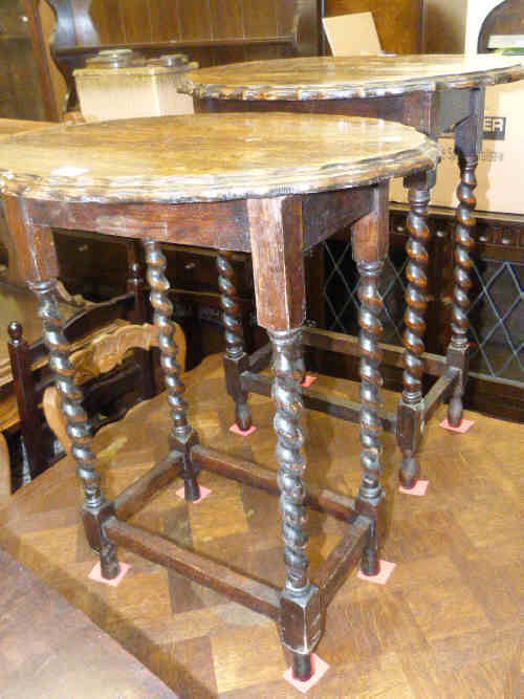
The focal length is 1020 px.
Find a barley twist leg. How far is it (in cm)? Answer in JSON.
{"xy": [78, 428], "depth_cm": 169.4}
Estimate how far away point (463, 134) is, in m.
1.957
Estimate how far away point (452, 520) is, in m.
1.937
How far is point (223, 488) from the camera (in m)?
2.071
